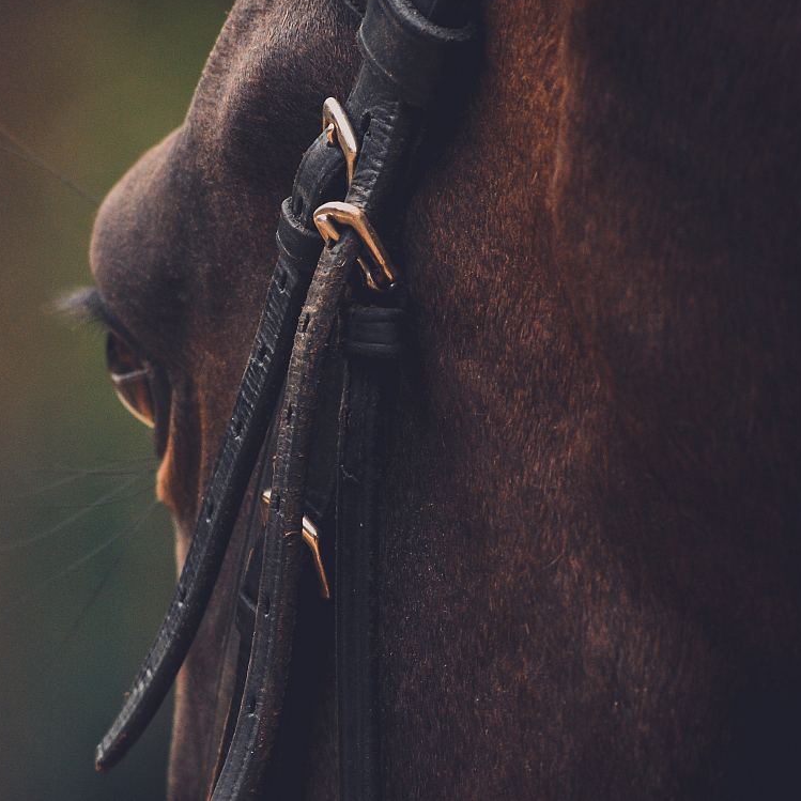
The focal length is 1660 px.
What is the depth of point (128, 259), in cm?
54.3
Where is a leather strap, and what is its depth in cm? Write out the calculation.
Pixel: (232, 451)
Edges: (114, 764), (335, 149)
Size in pixels = √((335 − 114)² + (764 − 149)²) = 654 px
Actual size ≈ 18.5 cm
Distance = focal length × actual size ÷ size in pixels = 1660 × 18.5 ÷ 654 = 47.0 cm
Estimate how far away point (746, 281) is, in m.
0.362
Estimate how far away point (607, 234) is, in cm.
37.3
